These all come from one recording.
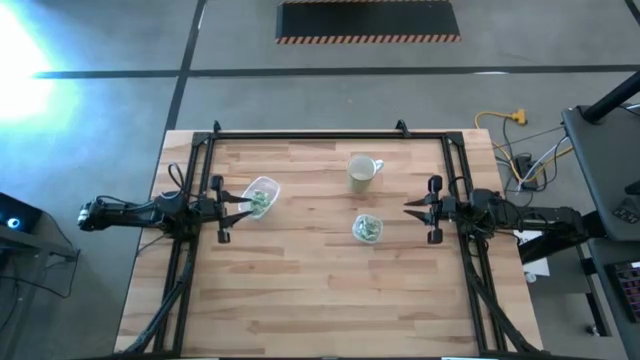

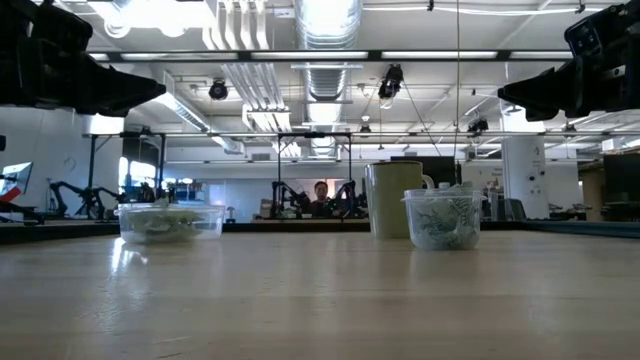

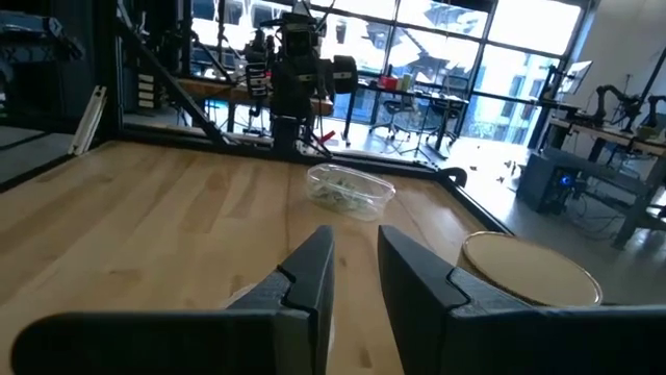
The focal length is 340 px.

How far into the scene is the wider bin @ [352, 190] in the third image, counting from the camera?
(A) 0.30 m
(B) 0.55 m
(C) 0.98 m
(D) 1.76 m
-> (B) 0.55 m
